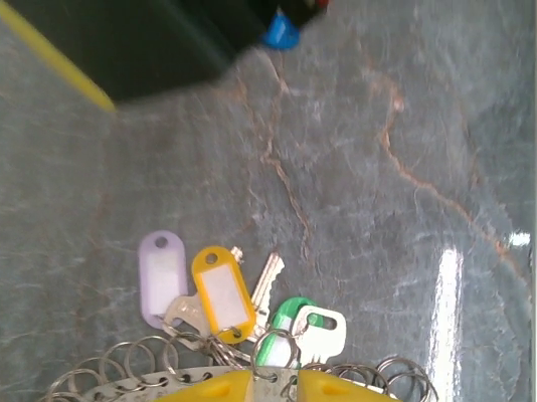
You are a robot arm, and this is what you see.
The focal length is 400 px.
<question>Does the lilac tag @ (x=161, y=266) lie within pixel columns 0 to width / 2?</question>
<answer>yes</answer>
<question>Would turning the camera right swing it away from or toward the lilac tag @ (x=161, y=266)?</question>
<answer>away from</answer>
